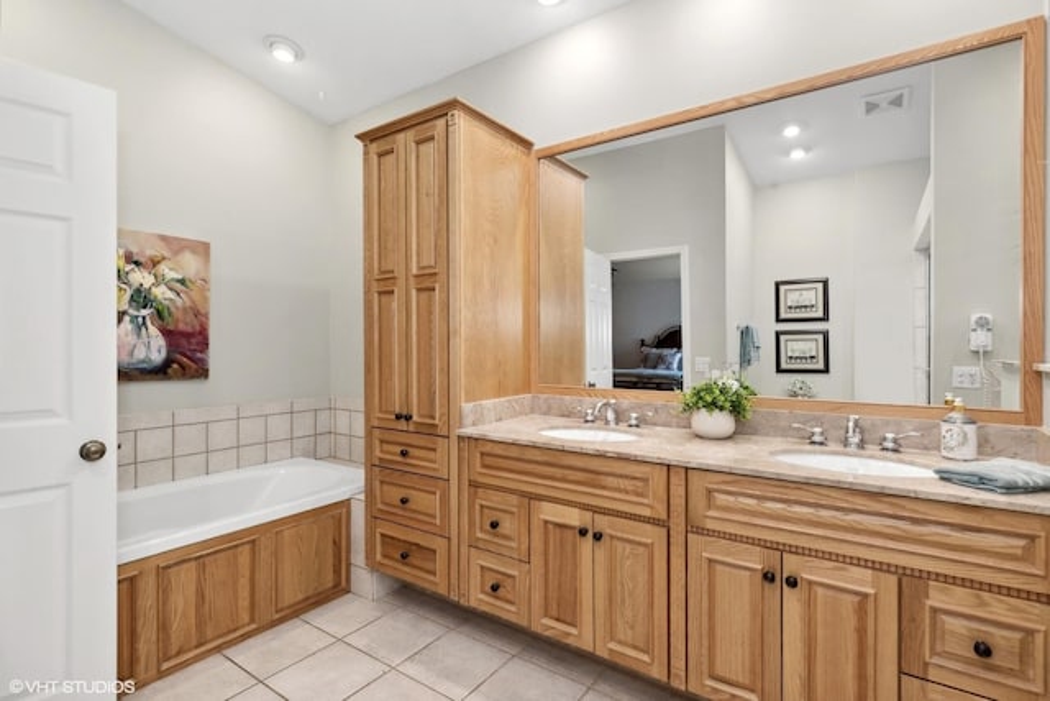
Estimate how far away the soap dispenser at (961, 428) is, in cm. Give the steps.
Edge pixels: (958, 397), (958, 460)
True size ≈ 19.6 cm
Apparent size = 460 − 397 = 63 px
Focal length ≈ 510 px
Distance from the camera = focal length × true size / apparent size = 510 × 19.6 / 63 = 158.7 cm
